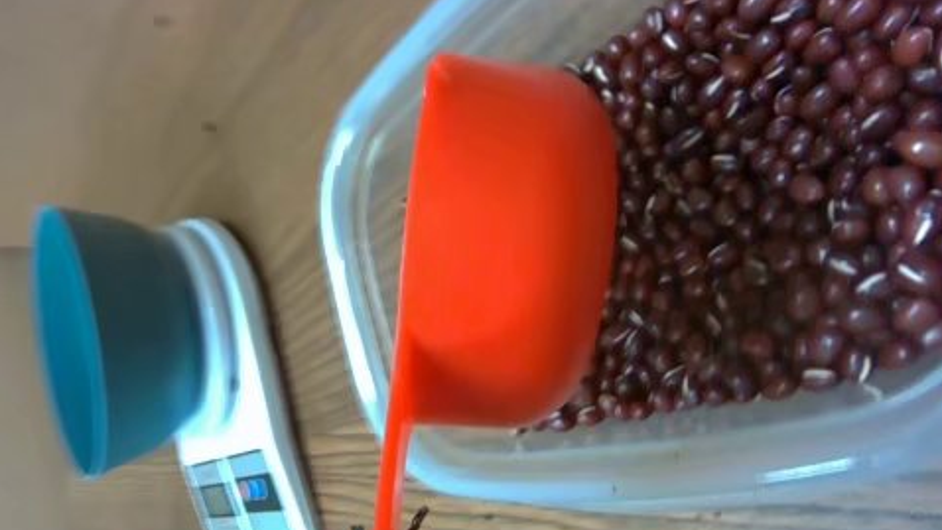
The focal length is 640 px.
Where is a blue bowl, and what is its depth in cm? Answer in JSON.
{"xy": [115, 306], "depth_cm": 32.9}
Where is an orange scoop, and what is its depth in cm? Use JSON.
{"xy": [509, 245], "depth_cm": 9.2}
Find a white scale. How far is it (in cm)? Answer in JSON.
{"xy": [237, 446], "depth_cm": 40.0}
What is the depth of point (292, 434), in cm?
37.7
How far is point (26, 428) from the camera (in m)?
1.05
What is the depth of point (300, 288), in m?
0.36
